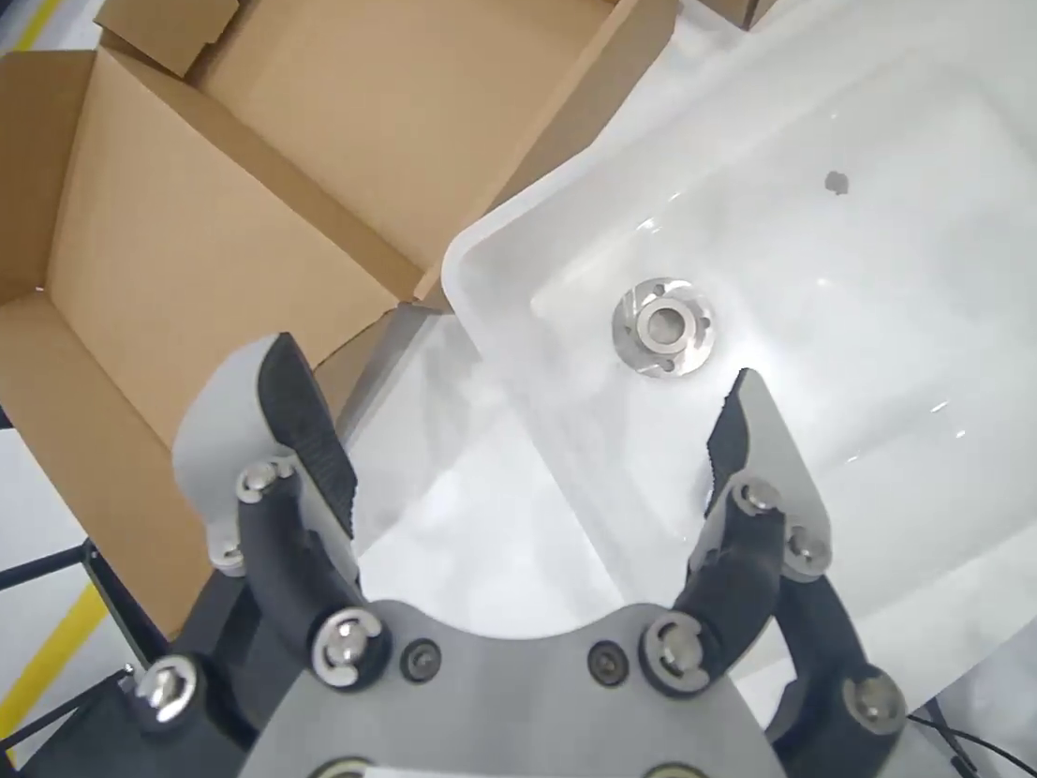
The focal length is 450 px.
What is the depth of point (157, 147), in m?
0.267
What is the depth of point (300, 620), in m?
0.068
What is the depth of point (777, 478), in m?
0.089
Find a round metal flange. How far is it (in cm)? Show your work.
Location: (664, 318)
Edge pixels: (612, 327), (713, 327)
Size in pixels = 713 - 612 = 101 px
Actual size ≈ 5.3 cm
Distance from the camera = focal length × actual size / size in pixels = 450 × 5.3 / 101 = 23.6 cm
